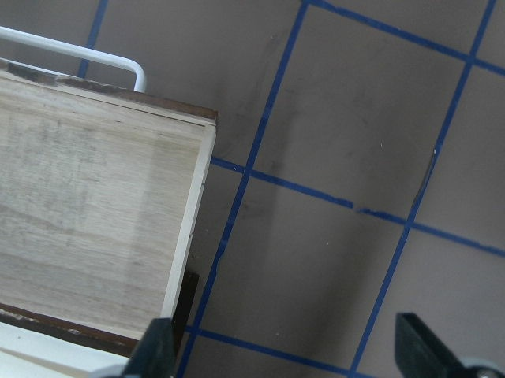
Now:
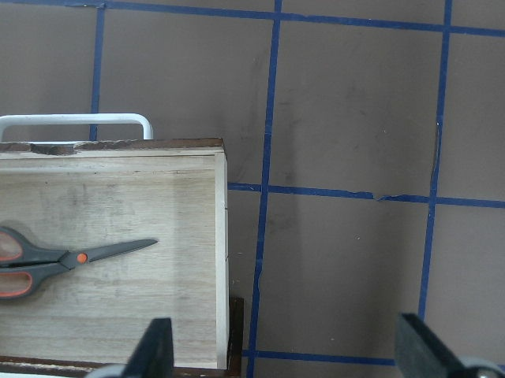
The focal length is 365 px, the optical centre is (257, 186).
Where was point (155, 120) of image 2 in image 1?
[152, 73]
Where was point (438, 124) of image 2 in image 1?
[435, 152]
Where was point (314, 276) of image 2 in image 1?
[274, 270]
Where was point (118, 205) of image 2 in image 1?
[91, 152]
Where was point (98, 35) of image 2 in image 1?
out of view
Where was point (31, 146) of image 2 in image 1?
[9, 66]
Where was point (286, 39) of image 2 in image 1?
[309, 24]
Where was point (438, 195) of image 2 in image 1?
[415, 220]
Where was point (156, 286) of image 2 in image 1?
[111, 245]
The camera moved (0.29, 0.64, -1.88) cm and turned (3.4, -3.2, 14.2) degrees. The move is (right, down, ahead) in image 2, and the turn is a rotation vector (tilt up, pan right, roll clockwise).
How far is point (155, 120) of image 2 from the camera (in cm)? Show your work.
In image 1: (152, 73)
Lens distortion: small
With the camera's turn undone = (152, 73) rotated by (-3.4, 3.2, -14.2) degrees = (154, 123)
Disparity in y = 123 - 120 = 3 px, too small to triangulate
Depth: about 50.6 cm
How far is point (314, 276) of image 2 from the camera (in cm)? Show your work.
In image 1: (274, 270)
Lens distortion: small
With the camera's turn undone = (274, 270) rotated by (-3.4, 3.2, -14.2) degrees = (318, 284)
Disparity in y = 284 - 276 = 8 px, too small to triangulate
Depth: about 51.4 cm
